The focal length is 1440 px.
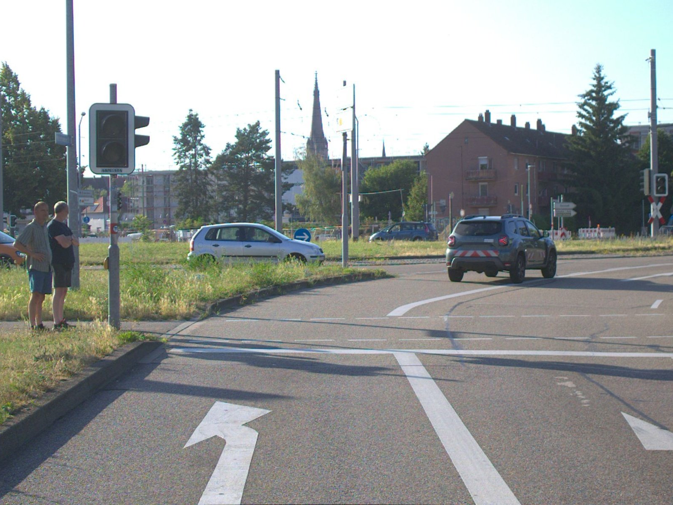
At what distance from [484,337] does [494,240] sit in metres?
15.1

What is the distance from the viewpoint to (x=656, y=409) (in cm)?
1220

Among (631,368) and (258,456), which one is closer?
(258,456)

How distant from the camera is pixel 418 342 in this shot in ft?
60.3

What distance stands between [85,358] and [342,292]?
16271 mm

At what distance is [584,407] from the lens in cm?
1213

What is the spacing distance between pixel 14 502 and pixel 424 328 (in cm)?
1330

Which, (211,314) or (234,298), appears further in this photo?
(234,298)

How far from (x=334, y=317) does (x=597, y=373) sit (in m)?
8.56

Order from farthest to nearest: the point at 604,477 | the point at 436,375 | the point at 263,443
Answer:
the point at 436,375 > the point at 263,443 > the point at 604,477

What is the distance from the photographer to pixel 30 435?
967cm

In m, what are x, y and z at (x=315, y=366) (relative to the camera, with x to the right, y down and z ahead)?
(-0.23, 1.20, 15.35)

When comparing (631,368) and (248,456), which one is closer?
(248,456)

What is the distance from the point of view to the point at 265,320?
2230 centimetres

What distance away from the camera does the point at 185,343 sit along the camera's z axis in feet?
59.6

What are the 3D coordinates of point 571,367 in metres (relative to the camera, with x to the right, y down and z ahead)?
(2.52, 1.22, 15.46)

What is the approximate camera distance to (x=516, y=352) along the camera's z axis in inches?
673

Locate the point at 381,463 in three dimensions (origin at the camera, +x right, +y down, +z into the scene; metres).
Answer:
(0.29, 1.35, 9.31)

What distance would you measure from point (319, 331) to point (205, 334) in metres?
1.57

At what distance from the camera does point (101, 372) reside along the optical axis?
13.1 m

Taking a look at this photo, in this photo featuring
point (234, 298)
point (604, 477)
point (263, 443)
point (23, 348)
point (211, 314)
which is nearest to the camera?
point (604, 477)

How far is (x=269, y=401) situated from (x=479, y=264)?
2230cm

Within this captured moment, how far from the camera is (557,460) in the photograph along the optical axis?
9544mm
